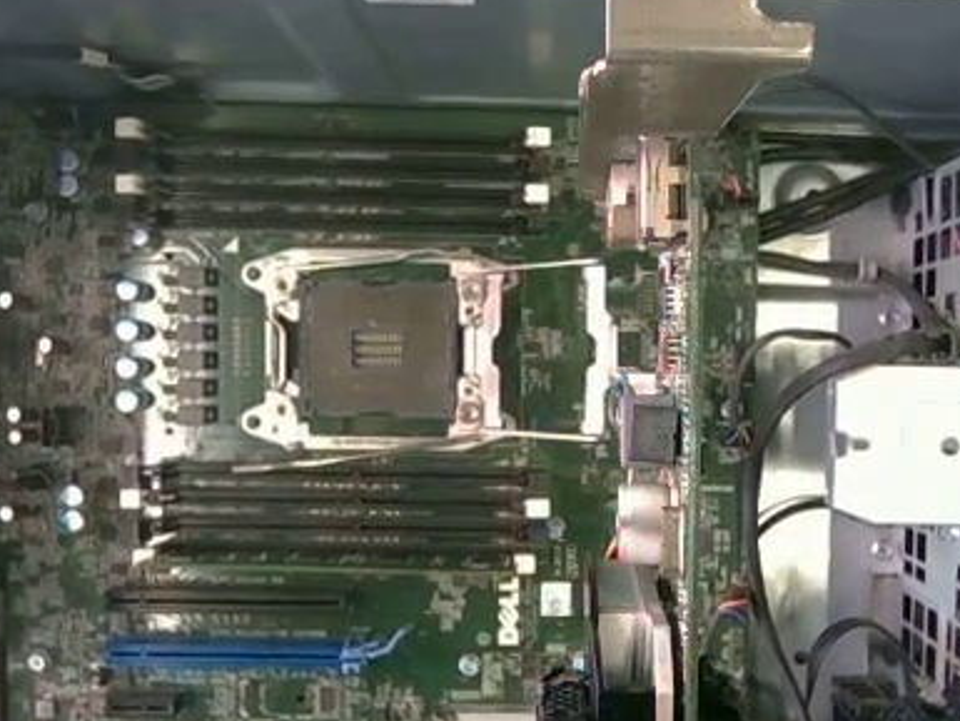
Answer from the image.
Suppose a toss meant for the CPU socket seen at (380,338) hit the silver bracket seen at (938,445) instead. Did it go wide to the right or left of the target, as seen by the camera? right
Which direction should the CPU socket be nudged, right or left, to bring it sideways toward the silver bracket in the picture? right
